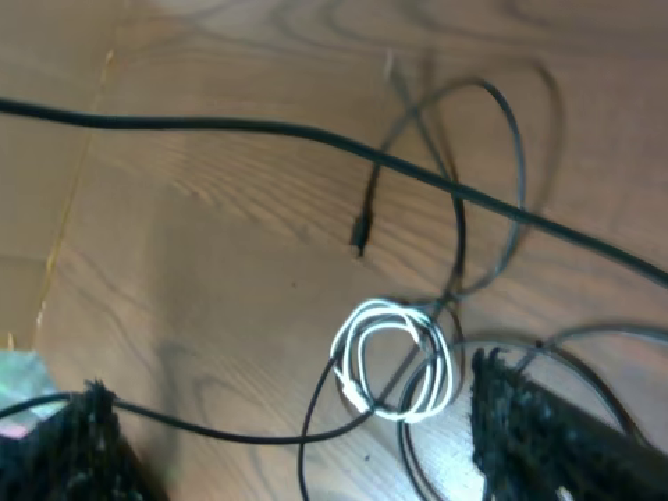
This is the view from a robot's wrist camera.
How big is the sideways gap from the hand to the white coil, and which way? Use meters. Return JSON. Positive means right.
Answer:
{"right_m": 0.088}
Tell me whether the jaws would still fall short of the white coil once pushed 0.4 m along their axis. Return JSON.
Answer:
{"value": false}
